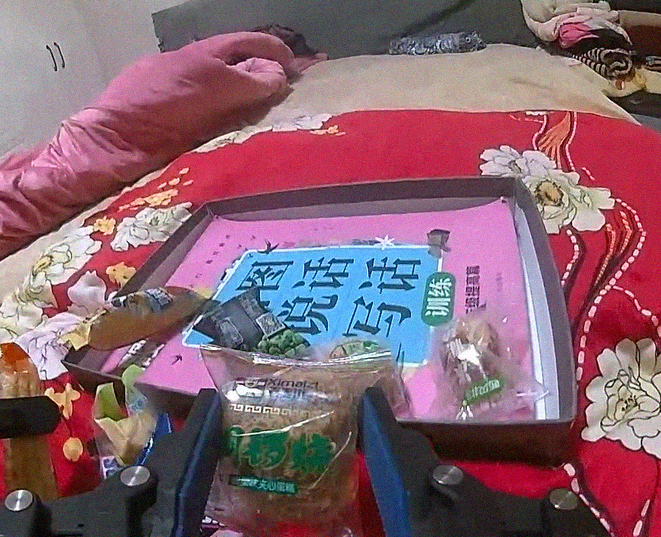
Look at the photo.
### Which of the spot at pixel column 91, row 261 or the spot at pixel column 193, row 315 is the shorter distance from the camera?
the spot at pixel column 193, row 315

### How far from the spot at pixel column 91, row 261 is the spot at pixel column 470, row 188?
14.9 in

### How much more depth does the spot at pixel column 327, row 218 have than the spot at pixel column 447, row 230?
Close to 2.3 in.

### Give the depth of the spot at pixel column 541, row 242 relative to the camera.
The spot at pixel column 541, row 242 sits about 9.2 in away.

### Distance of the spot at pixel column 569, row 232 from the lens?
Roughly 10.5 in from the viewpoint.

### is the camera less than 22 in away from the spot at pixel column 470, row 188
yep

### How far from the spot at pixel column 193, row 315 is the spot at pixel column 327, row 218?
It's about 5.8 in.

